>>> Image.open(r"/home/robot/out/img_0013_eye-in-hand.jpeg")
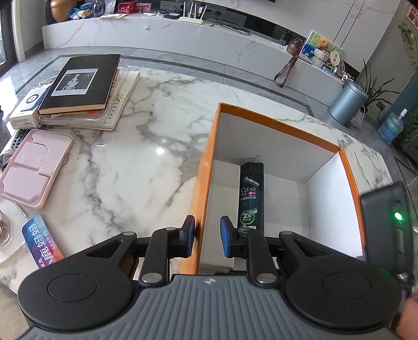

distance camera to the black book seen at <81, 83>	285 millimetres
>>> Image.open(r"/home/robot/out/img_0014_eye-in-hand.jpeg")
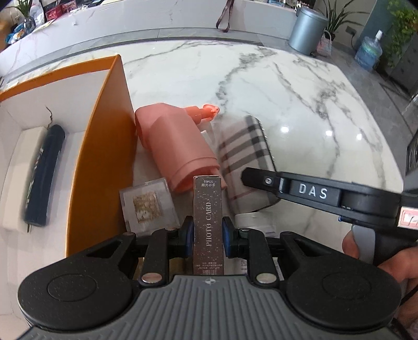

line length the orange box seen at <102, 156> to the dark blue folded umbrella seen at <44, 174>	129 millimetres
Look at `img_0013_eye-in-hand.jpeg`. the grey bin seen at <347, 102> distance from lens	1458 millimetres
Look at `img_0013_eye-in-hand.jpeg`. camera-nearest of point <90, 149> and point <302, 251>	Point <302, 251>
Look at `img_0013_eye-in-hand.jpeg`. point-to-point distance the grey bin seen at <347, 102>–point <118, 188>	2046 millimetres
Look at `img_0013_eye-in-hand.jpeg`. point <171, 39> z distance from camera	1302 millimetres
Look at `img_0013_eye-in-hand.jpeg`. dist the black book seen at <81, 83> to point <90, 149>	147 millimetres
